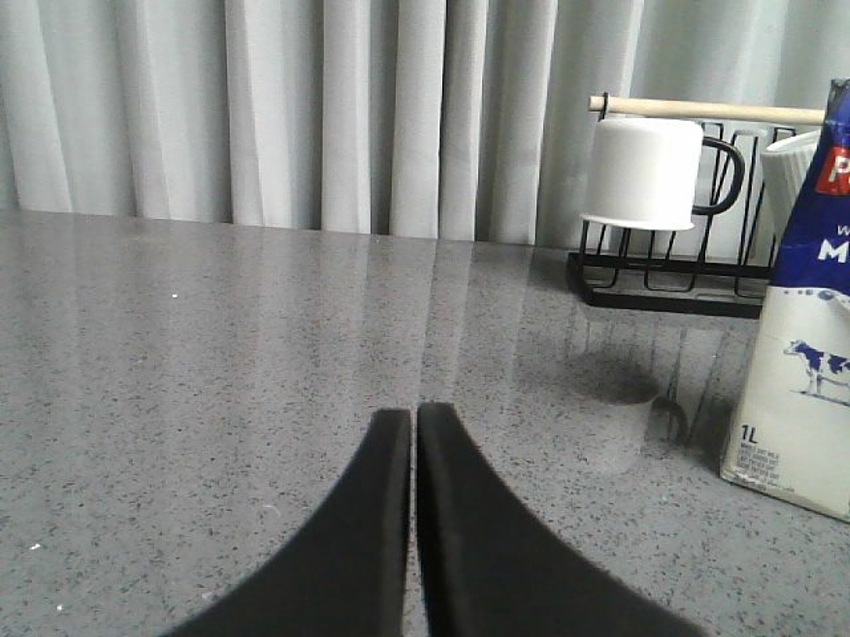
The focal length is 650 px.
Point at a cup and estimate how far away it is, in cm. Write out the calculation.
Location: (644, 159)
Endpoints: (659, 230), (669, 119)
Span in the image = sqrt((669 - 659)^2 + (230 - 119)^2) = 111 px
Actual span: about 8.9 cm
Depth = focal length * actual span / span in the image = 650 * 8.9 / 111 = 52.1 cm
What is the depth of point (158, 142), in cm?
75.4
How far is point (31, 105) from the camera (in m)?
0.751
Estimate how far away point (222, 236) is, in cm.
72.9
